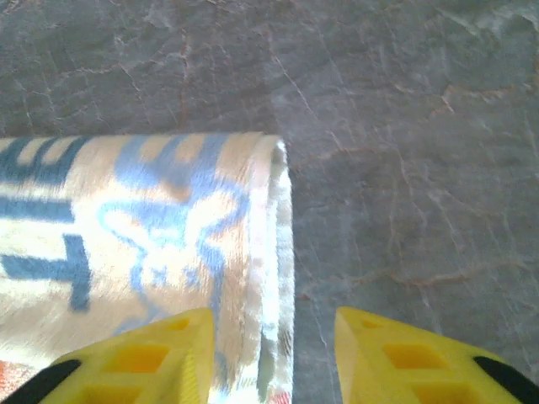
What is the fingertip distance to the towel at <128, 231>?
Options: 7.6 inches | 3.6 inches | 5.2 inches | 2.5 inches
2.5 inches
